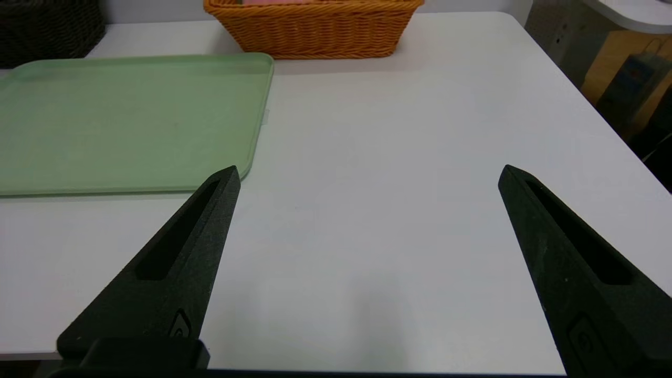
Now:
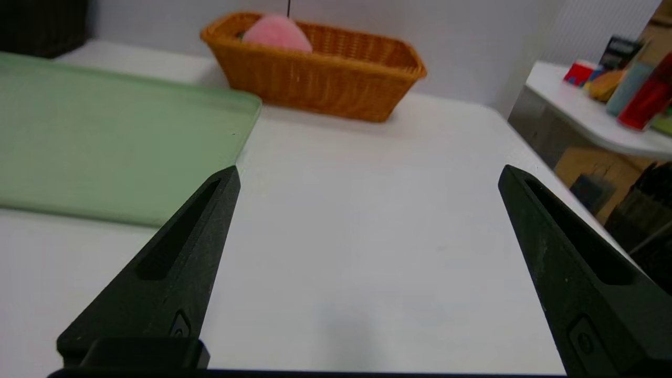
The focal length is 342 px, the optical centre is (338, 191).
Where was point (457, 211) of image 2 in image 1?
[463, 134]
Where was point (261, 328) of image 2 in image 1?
[305, 255]
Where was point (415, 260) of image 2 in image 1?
[424, 185]
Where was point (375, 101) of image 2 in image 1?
[378, 36]
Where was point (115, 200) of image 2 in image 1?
[175, 175]
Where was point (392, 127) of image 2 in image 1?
[402, 57]
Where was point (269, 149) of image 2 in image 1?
[287, 106]
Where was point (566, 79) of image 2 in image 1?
out of view
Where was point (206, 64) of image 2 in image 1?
[217, 28]
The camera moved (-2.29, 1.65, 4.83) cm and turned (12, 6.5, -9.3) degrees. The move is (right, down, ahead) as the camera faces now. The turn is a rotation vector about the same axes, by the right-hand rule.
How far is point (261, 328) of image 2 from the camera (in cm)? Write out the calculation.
Match in image 1: (305, 255)
Lens distortion: small
Corrected for the turn = (305, 255) rotated by (-12, -6.5, 9.3) degrees = (245, 325)
Parallax in x = 245 - 261 = -16 px
Pixels from centre = 245 - 338 = -93 px
Depth = (focal length * move right - pixels from centre * move ahead) / parallax = (342 * (-2.29) - (-93) * 4.83) / (-16) = (-783.18 - (-449.19)) / (-16) = -333.99 / (-16) = 20.9 cm
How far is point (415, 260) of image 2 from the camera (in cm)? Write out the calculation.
Match in image 1: (424, 185)
Lens distortion: small
Corrected for the turn = (424, 185) rotated by (-12, -6.5, 9.3) degrees = (379, 268)
Parallax in x = 379 - 415 = -36 px
Pixels from centre = 379 - 338 = 41 px
Depth = (focal length * move right - pixels from centre * move ahead) / parallax = (342 * (-2.29) - 41 * 4.83) / (-36) = (-783.18 - 198.03) / (-36) = -981.21 / (-36) = 27.3 cm
